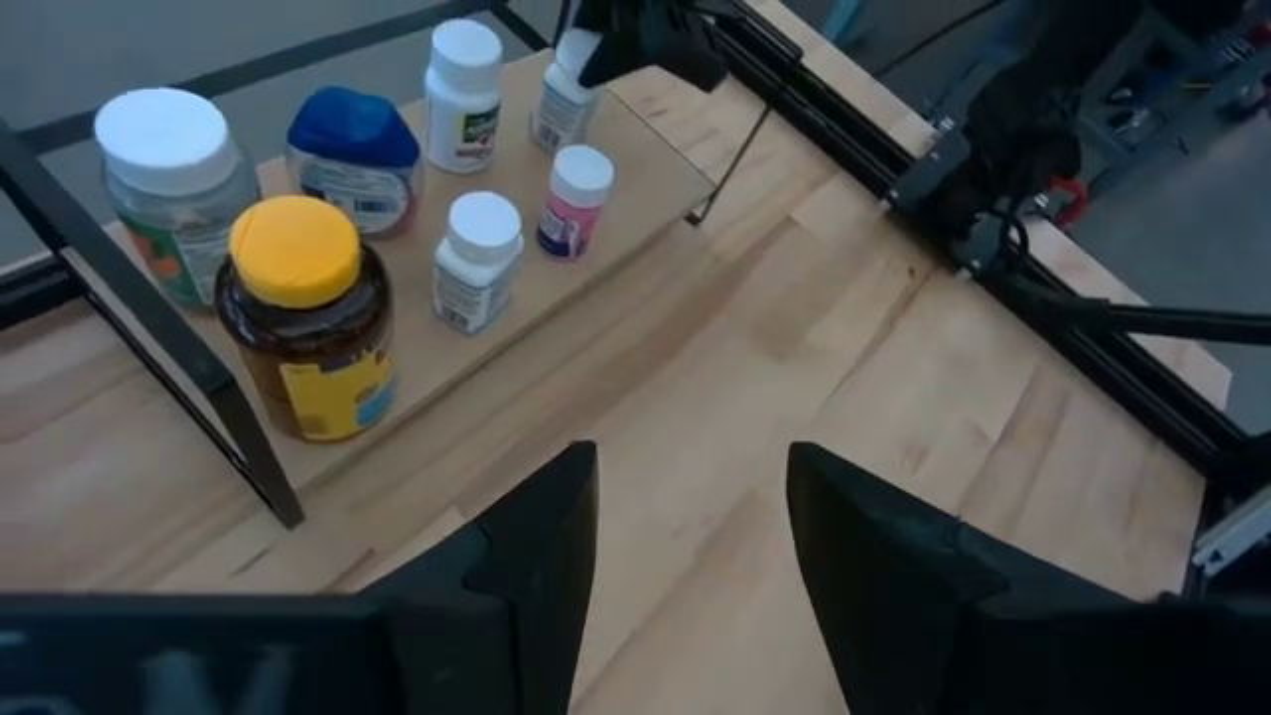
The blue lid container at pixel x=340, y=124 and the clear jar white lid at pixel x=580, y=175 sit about 0.138 meters from each other.
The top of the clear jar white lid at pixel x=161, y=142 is 0.159 meters above the table.
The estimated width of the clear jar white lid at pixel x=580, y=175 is 0.040 meters.
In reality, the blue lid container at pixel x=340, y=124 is 0.039 meters wide.
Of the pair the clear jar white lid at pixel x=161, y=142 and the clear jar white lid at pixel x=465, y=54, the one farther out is the clear jar white lid at pixel x=465, y=54.
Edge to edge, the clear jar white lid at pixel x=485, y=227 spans 0.039 meters.
